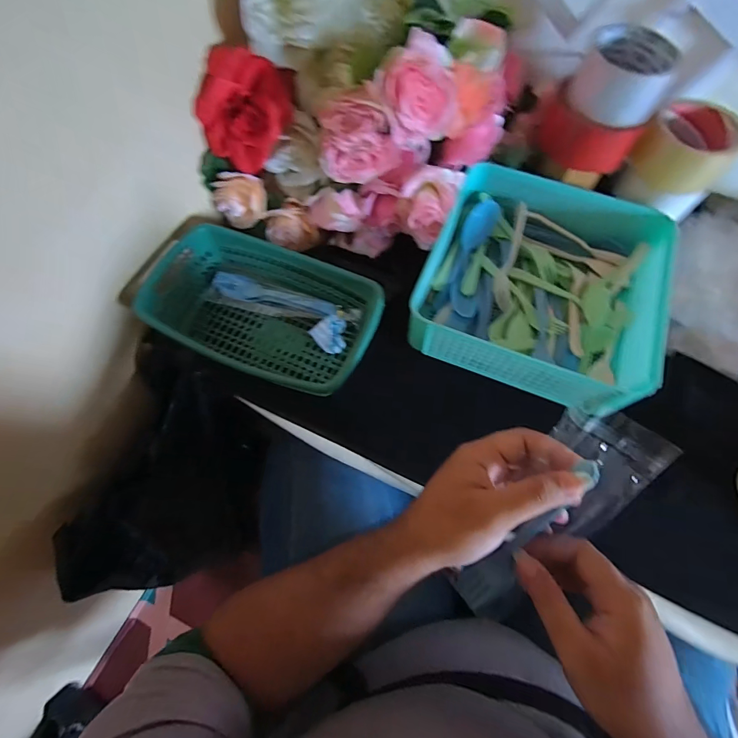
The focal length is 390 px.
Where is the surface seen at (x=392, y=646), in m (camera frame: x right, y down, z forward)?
(0.023, 0.272, 0.382)

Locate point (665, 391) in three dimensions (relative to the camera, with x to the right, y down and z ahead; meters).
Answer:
(0.346, 0.026, 0.455)

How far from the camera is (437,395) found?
0.452 metres

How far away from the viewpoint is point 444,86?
359mm

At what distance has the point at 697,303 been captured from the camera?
46.9cm

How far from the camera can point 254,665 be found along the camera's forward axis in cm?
30.1

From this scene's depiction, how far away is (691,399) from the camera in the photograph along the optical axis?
0.448 meters

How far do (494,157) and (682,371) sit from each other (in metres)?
0.335

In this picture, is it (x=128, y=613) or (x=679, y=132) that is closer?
(x=679, y=132)

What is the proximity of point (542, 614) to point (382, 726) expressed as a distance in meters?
0.145

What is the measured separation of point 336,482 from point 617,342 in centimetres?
36.9

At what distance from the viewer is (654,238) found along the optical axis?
0.463 m

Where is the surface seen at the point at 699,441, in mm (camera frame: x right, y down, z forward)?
(370, 81, 437)

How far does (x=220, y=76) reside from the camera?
1.285ft

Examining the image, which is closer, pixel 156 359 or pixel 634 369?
pixel 634 369

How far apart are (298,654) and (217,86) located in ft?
1.718

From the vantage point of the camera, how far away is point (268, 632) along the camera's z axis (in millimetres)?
303

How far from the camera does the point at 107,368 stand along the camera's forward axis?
0.458m

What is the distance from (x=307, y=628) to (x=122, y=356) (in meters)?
0.370

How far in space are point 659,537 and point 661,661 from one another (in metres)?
0.252

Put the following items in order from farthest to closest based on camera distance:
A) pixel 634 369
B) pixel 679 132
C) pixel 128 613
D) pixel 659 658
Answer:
1. pixel 128 613
2. pixel 679 132
3. pixel 634 369
4. pixel 659 658

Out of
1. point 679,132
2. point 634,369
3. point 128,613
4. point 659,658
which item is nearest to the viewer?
point 659,658

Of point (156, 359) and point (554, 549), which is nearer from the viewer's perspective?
point (554, 549)
